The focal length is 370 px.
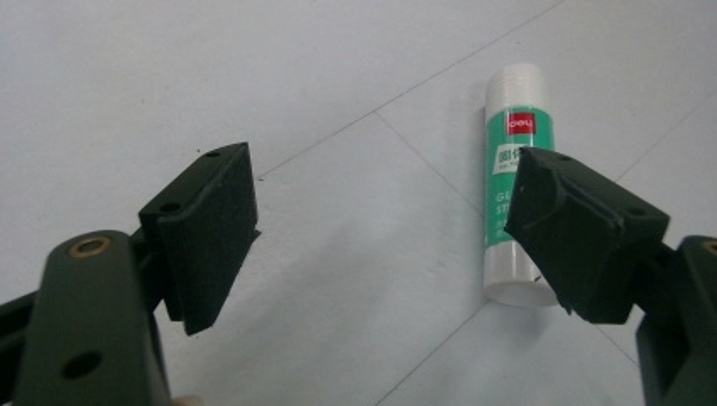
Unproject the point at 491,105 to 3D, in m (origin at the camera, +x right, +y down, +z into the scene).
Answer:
(0.055, -0.041, 0.153)

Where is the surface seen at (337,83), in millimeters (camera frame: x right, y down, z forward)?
(-10, -58, 178)

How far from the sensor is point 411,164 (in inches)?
6.17

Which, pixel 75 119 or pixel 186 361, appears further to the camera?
pixel 75 119

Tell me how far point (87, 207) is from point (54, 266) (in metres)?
0.092

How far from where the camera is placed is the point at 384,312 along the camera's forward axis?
0.126m

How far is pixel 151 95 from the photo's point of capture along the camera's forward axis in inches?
6.70

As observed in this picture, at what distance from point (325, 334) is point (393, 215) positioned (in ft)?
0.168

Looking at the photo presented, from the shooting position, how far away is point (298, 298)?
127mm

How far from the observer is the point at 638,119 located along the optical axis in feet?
0.565

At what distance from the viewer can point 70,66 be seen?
177 mm

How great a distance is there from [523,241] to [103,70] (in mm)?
200

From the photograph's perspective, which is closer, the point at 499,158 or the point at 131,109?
the point at 499,158

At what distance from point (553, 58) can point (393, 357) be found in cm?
17.1

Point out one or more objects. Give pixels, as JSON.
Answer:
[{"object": "glue stick", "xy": [509, 159]}]

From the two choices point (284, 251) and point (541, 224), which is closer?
point (541, 224)

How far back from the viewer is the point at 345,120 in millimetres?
167

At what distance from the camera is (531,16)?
0.681 feet
